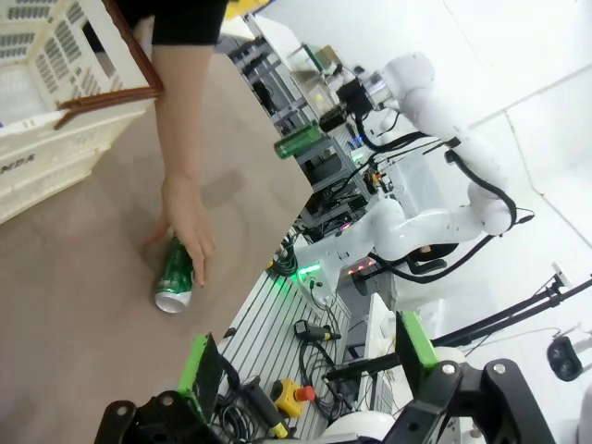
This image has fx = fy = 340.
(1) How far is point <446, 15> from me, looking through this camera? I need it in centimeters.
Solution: 320.8 cm.
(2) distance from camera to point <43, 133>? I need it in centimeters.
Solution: 23.7 cm.
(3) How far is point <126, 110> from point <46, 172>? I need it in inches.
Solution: 4.8 in.
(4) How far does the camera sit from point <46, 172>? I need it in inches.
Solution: 12.4 in.
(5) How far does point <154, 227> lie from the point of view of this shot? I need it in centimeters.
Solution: 56.6 cm.
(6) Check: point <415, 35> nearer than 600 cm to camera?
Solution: Yes.
